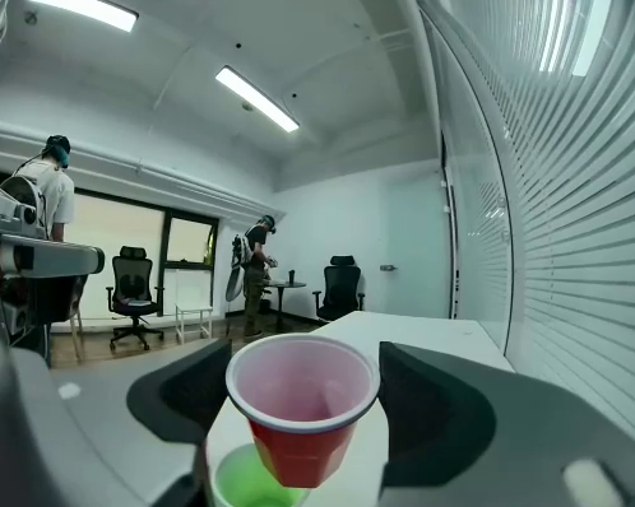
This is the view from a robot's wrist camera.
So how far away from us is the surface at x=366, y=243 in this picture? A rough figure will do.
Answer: 2.8 meters
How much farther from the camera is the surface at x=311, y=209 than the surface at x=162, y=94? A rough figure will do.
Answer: 1.8 meters
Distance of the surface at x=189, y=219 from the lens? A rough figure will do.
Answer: 3.0 meters
